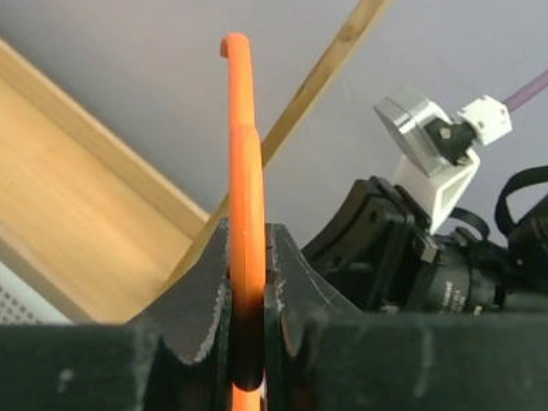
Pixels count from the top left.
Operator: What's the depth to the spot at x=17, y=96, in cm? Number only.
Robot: 82.4
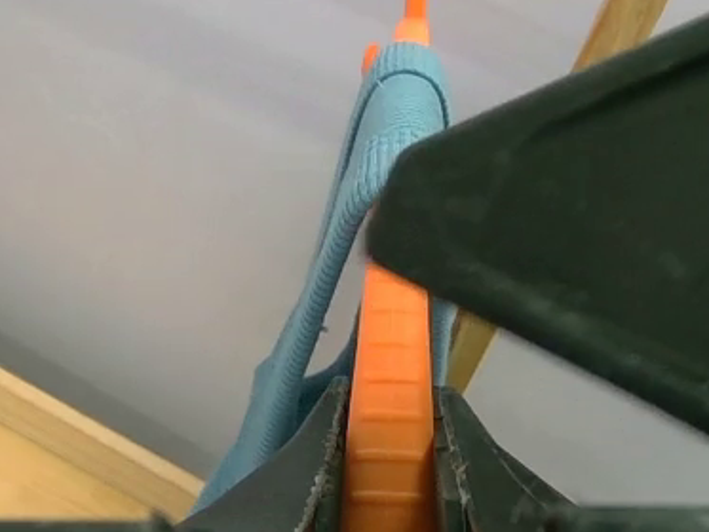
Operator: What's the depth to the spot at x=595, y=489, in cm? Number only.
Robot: 53.5
